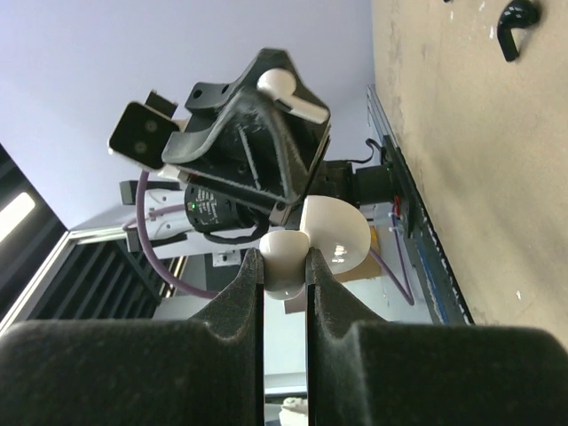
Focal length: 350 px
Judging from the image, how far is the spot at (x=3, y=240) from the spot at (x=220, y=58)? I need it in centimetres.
Just about 202.9 cm.
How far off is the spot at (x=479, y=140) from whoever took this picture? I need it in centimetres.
Somewhere near 25.0 cm.
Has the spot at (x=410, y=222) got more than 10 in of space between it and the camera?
yes
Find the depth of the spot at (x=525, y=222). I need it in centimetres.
20.2 cm.
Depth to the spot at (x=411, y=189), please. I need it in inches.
Estimated at 19.0 in.
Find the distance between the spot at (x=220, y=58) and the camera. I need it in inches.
Approximately 28.5 in.
